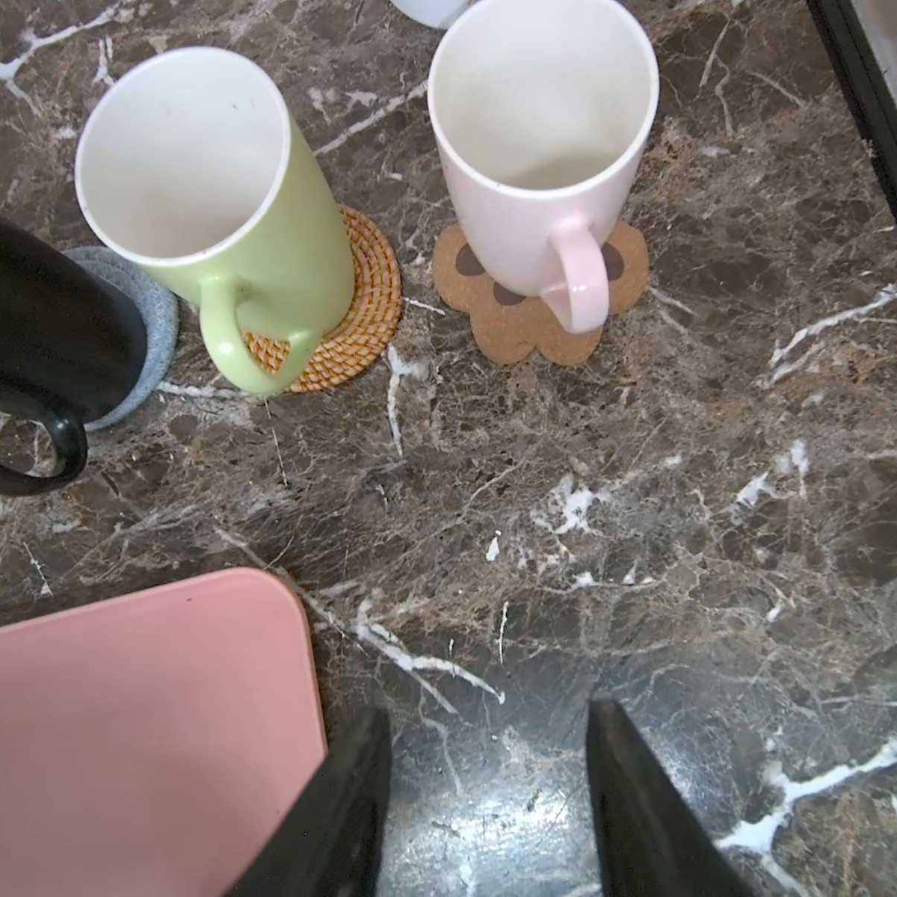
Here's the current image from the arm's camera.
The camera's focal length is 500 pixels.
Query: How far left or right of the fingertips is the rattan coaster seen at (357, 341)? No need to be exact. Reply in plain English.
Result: 7 cm left to line up with the rattan coaster seen at (357, 341).
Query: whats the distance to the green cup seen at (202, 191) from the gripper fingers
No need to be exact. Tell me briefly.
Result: 25 cm in a straight line.
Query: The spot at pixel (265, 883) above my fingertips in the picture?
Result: No.
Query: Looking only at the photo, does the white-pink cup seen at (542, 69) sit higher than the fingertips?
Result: Yes.
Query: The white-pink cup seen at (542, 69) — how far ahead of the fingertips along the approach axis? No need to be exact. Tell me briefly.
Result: Approx. 19 cm.
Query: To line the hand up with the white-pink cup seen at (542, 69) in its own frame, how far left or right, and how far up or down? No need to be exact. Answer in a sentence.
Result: The in-plane displacement from the gripper axis to the white-pink cup seen at (542, 69) amounts to 2 cm right and 12 cm up.
